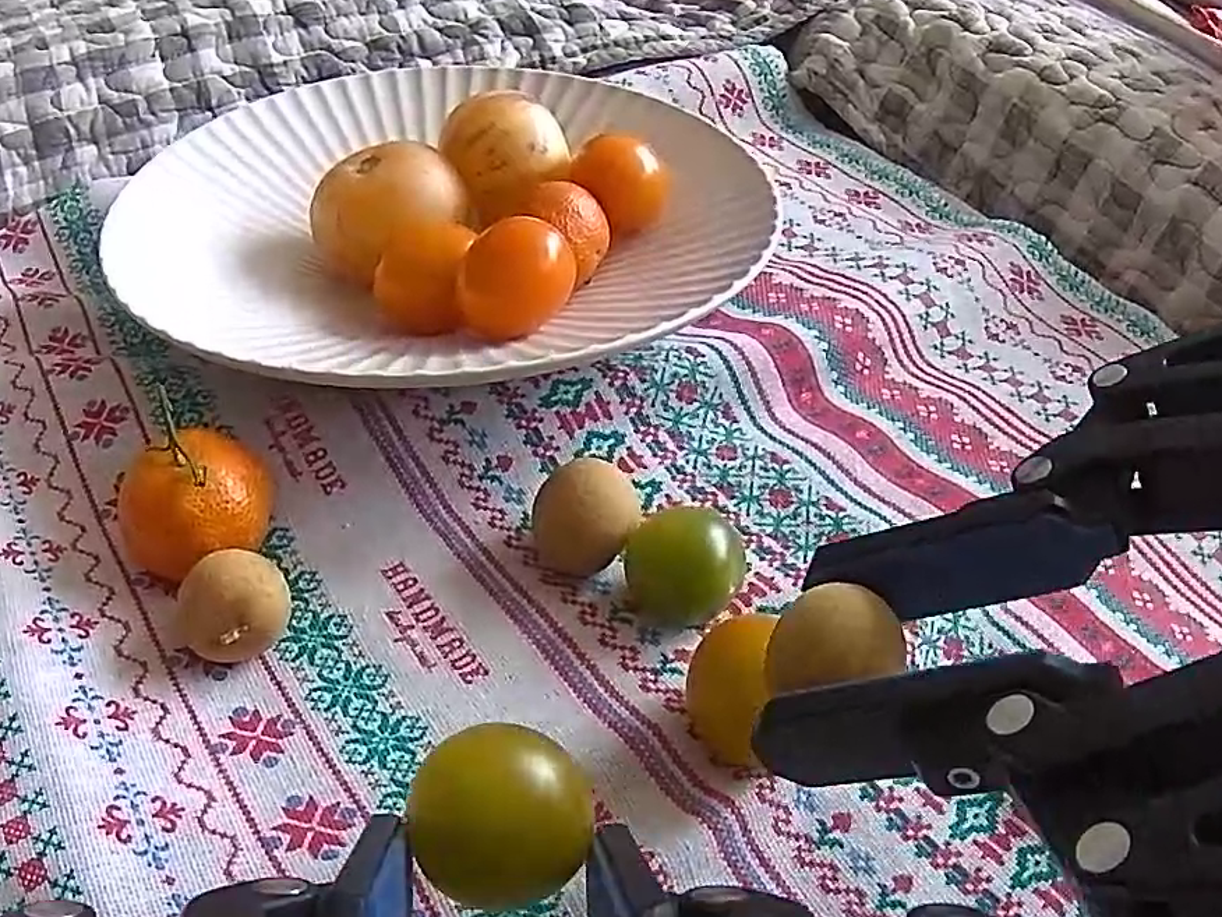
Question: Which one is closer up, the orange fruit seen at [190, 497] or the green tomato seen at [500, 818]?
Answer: green tomato

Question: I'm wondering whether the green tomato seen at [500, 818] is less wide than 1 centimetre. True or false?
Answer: false

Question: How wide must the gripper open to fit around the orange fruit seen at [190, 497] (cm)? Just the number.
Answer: 3.9

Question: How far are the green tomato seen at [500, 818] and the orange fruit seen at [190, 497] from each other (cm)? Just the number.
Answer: 12.5

